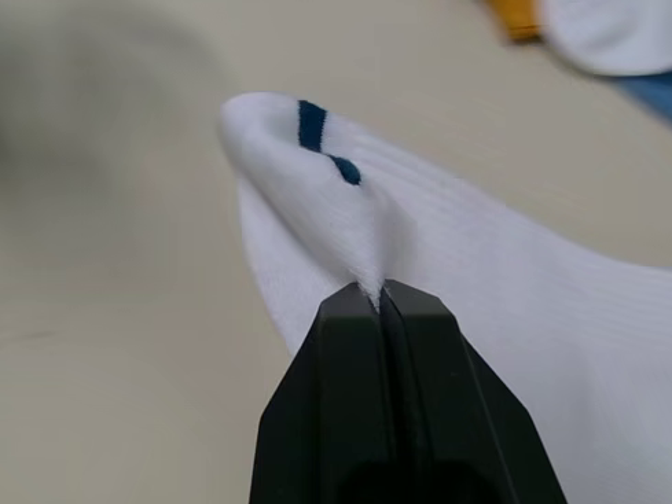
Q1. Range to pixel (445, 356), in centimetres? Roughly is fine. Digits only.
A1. 7

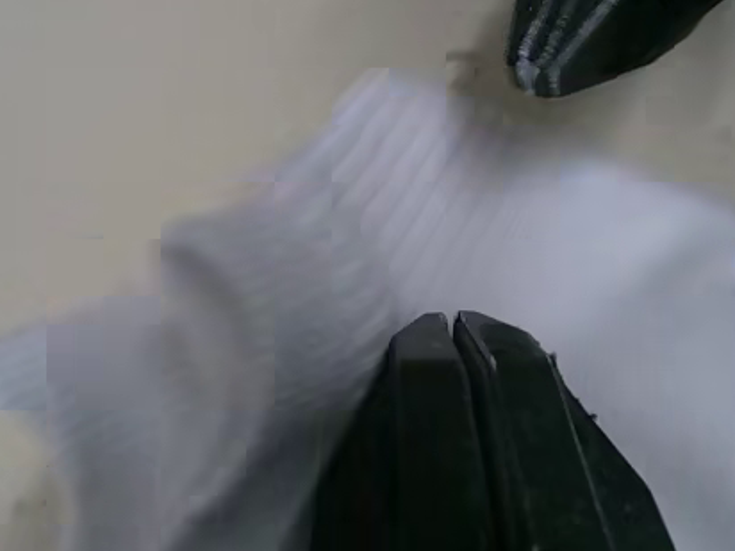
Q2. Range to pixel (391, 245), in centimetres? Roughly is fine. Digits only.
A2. 10

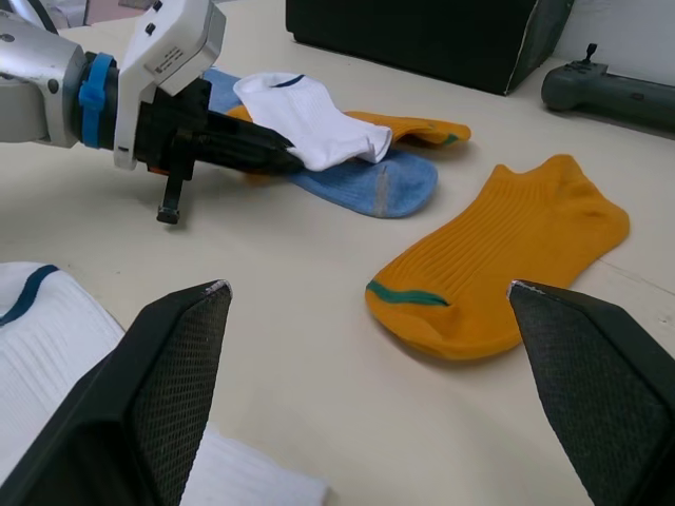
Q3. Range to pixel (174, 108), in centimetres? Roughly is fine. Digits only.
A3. 23

